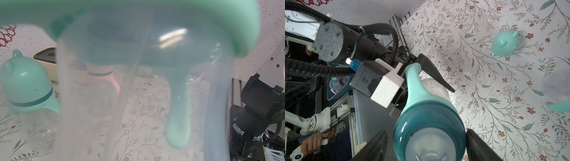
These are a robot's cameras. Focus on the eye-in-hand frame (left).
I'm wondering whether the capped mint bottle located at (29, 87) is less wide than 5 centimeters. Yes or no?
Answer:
no
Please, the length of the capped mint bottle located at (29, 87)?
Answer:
approx. 20 centimeters
